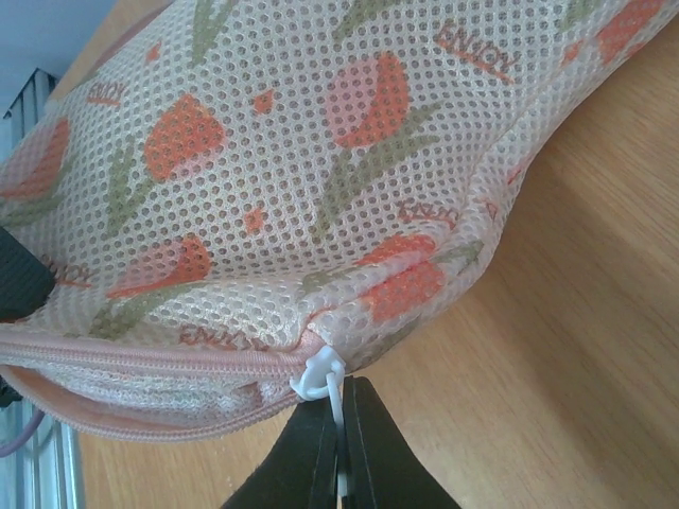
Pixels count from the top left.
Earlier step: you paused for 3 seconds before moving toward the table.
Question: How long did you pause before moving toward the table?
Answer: 3 seconds

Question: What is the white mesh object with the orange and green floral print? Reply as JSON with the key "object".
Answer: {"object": "zippered mesh bag"}

Question: How far off is the zipper at (150, 360) from whoever took this picture? (Unit: inches) No need to be exact.
Answer: 4 inches

Question: How far does the zipper at (150, 360) sit from point (528, 113)? (Unit: inches) No need to be exact.
Answer: 5 inches

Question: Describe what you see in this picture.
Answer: A white mesh bag with a tulip print and a pink zippered edge is over a wooden surface, with its white zipper pull between dark gripper fingers.

Question: Point (572, 282) — depth? (Unit: inches) No need to be exact.
Answer: 5 inches

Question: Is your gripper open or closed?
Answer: Closed on the zipper pull

